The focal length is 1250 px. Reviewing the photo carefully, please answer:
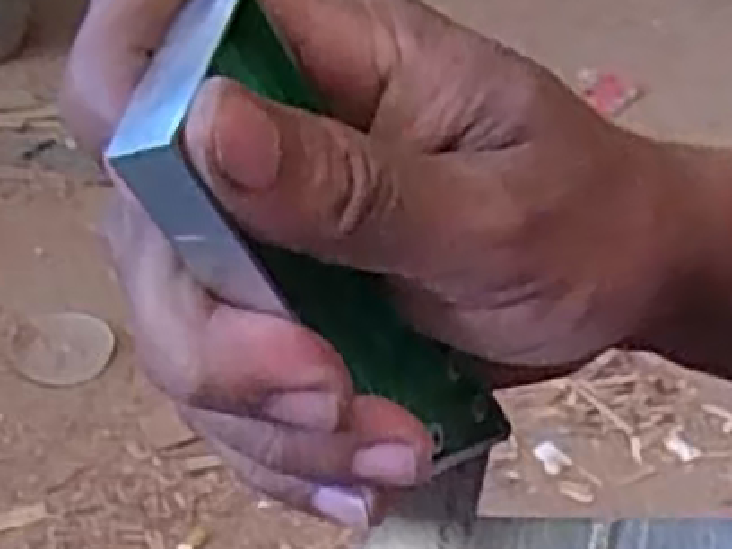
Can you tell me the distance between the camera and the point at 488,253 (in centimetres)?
20.6

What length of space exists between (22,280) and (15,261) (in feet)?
0.115

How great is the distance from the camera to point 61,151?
1.312 meters

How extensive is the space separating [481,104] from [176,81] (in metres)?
0.057

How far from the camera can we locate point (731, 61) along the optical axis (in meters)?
1.854

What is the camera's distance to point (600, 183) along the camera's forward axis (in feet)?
0.736

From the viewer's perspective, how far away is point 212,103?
0.580ft

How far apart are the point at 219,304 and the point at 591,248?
66 mm

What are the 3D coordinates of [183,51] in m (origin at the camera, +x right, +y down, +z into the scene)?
(-0.028, -0.034, 0.191)

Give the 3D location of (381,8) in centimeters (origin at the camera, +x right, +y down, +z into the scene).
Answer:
(0.2, -4.5, 21.5)

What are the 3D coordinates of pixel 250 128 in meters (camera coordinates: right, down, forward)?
(-0.017, -0.021, 0.181)

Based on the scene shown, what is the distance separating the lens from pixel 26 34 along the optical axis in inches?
57.81

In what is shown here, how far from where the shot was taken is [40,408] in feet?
3.199

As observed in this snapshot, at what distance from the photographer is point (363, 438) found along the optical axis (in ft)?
0.680

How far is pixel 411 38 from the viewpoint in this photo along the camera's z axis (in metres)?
0.215
